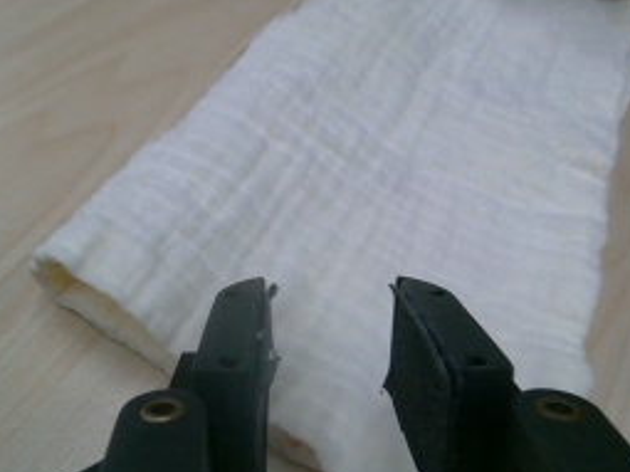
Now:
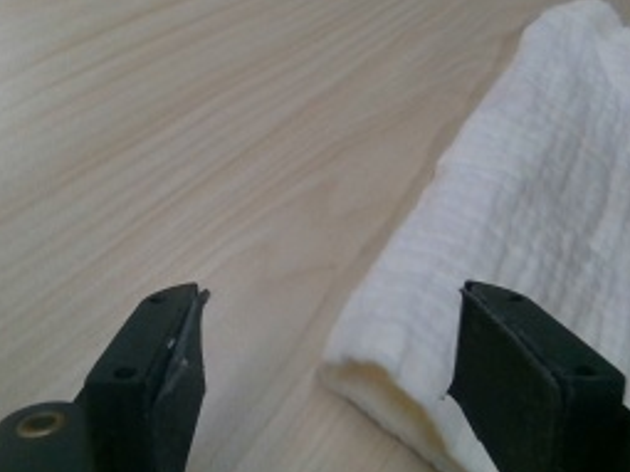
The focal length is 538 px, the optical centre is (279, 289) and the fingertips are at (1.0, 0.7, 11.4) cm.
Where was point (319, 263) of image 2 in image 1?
[99, 123]
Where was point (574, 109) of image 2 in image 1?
[386, 11]
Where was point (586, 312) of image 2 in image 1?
[364, 206]
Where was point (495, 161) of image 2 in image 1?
[269, 61]
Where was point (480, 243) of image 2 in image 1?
[229, 138]
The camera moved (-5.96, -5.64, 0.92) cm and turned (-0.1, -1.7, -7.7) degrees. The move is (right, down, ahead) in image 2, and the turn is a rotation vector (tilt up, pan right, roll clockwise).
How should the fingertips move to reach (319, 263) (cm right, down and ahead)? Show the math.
Same point in image 1: (99, 123)
Lens distortion: small
With the camera's turn undone = (99, 123) rotated by (0.1, 1.7, 7.7) degrees = (140, 102)
Disparity in x = 140 − 319 = -179 px
Pixels from centre = 140 − 279 = -139 px
Depth = (focal length × move right − pixels from centre × move ahead) ÷ disparity = (538 × (-5.96) − (-139) × 0.92) ÷ (-179) = (-3206.48 − (-127.88)) ÷ (-179) = -3078.6 ÷ (-179) = 17.2 cm
Right of the camera = (x − centre x) × depth ÷ focal length = (319 − 279) × 17.2 ÷ 538 = 1.3 cm
Down from the camera = (y − centre y) × depth ÷ focal length = (263 − 289) × 17.2 ÷ 538 = -0.8 cm
Offset = (right, down, depth) − fingertips = (1.3, -0.8, 17.2) − (1.0, 0.7, 11.4) = (0.3, -1.5, 5.8) cm
Between the fingers? no
